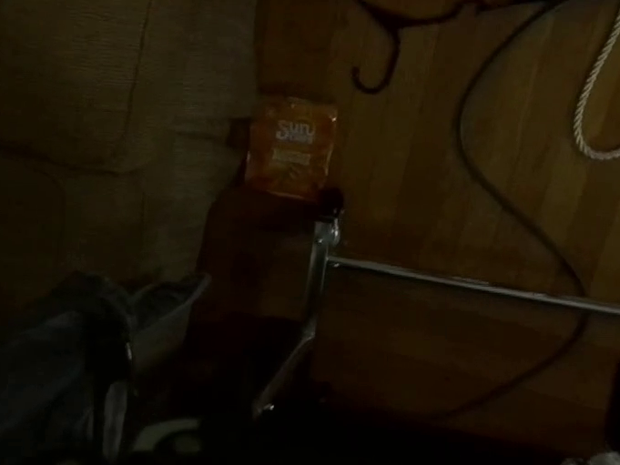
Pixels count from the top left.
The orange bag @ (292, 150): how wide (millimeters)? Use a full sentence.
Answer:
The span of the orange bag @ (292, 150) from edge to edge is 129mm.
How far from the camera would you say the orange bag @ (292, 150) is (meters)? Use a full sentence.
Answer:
Along the camera's viewing axis, the orange bag @ (292, 150) is 1.013m out.
